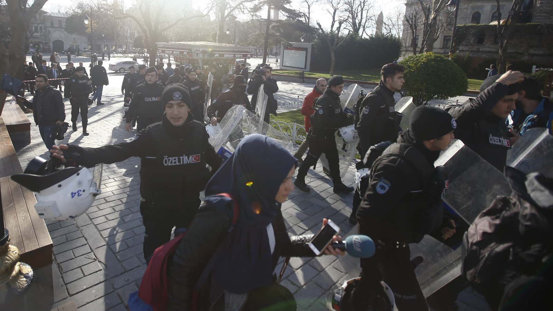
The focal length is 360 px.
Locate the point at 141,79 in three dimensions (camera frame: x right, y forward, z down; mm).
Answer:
(-4019, 10594, -2249)

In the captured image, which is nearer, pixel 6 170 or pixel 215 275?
pixel 215 275

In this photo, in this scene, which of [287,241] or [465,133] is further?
[465,133]

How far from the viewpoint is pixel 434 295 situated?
3279 mm

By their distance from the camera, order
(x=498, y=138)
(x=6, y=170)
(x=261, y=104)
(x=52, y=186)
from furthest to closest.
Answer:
(x=261, y=104), (x=6, y=170), (x=498, y=138), (x=52, y=186)

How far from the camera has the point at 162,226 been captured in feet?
10.2

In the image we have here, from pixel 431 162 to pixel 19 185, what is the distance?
5029 millimetres

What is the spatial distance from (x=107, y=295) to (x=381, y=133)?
3694 millimetres

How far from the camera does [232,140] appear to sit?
14.1 feet

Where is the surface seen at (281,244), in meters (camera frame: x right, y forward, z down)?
(0.03, 2.24, 0.56)

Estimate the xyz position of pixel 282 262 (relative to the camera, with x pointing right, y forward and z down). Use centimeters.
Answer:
(7, 404, 121)

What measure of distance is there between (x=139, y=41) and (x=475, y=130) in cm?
6984

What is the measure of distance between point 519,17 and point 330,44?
2358cm

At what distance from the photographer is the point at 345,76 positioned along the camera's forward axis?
105 feet

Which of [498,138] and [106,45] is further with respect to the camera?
[106,45]

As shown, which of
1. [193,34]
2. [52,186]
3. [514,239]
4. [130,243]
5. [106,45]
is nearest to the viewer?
[514,239]

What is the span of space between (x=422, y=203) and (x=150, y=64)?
72.9ft

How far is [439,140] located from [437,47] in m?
51.1

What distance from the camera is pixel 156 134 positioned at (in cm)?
308

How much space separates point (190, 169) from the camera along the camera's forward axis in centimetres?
313

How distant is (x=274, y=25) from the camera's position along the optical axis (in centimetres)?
4025

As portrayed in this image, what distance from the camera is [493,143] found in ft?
11.6

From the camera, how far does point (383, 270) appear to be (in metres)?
2.64
